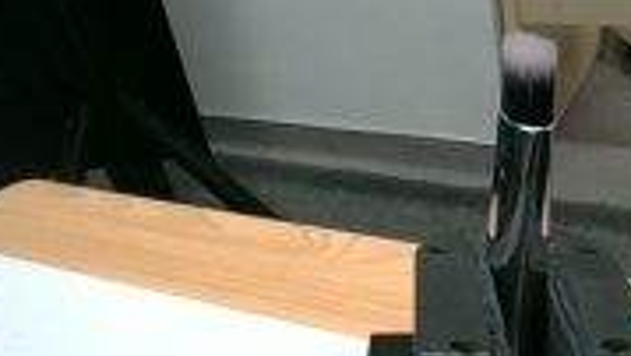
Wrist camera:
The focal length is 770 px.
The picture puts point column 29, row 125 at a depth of 1.55 meters.
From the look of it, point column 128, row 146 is 1.61 meters from the camera.
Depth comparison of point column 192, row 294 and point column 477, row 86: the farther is point column 477, row 86.
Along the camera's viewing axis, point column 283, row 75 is 1.70 meters out.
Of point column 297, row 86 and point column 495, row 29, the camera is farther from point column 297, row 86.
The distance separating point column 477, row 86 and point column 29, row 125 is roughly 0.84 meters.
